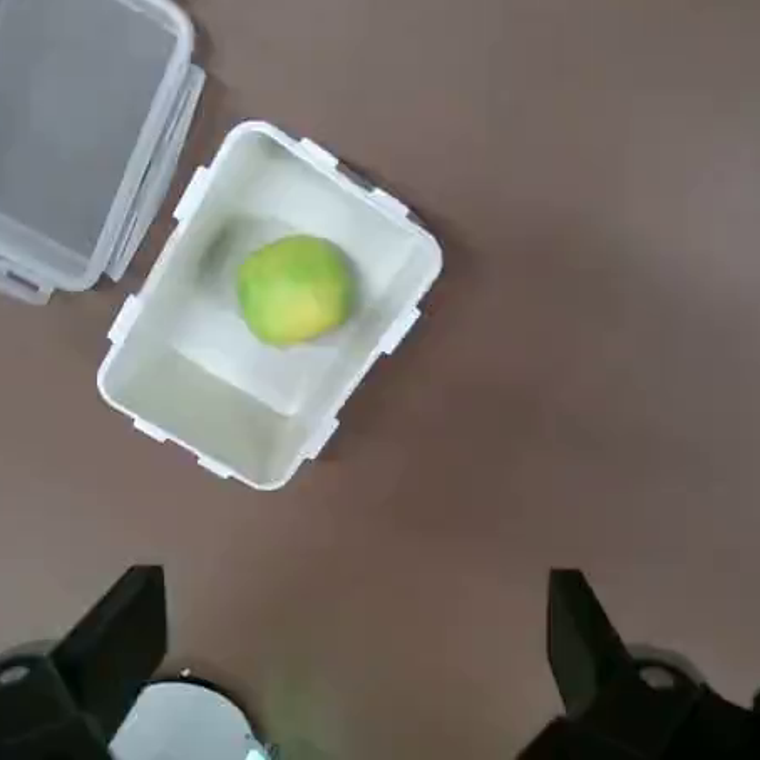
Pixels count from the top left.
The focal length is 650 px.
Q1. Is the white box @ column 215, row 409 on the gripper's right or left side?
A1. Left.

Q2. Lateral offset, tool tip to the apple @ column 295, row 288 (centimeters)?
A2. Left by 6.6 centimeters.

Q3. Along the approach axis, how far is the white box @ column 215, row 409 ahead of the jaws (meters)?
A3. 0.348 meters.

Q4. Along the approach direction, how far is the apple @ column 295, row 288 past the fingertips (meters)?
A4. 0.306 meters.

